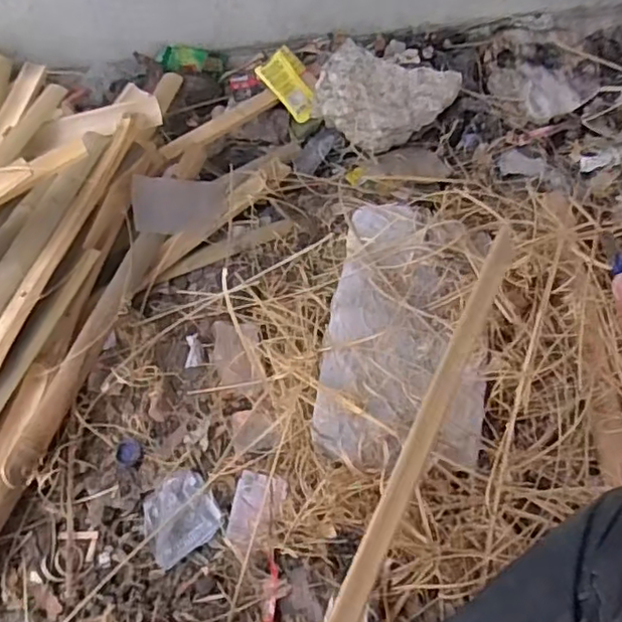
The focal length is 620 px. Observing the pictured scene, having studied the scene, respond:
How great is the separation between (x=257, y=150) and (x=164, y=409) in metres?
0.501

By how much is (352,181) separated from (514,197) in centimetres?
26.0

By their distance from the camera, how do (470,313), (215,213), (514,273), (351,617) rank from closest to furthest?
(351,617) < (470,313) < (514,273) < (215,213)

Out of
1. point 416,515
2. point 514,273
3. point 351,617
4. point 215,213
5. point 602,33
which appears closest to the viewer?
point 351,617

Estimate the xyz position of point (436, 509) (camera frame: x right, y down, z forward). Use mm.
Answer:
(142, 225, 708)

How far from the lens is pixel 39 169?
737mm

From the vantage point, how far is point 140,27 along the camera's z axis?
42.23 inches

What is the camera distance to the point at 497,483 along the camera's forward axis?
0.702 m

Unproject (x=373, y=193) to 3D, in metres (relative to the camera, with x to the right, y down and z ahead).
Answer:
(0.103, -0.191, 1.019)

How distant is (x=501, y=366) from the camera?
720 millimetres

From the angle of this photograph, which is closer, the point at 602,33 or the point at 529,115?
the point at 529,115

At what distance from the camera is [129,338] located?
873 millimetres

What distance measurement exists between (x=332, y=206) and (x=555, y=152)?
15.73 inches

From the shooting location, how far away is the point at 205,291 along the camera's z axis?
0.922 m

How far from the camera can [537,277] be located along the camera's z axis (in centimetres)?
79.3

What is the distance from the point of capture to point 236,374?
2.729ft

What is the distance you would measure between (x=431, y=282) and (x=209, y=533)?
0.399 m

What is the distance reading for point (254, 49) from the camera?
1137 millimetres

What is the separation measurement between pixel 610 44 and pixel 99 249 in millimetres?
1001

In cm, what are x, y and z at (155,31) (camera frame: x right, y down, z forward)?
(-26.9, -48.3, 107.9)

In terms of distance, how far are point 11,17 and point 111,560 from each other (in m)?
0.862

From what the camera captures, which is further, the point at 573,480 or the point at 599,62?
the point at 599,62

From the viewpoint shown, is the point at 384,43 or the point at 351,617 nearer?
the point at 351,617
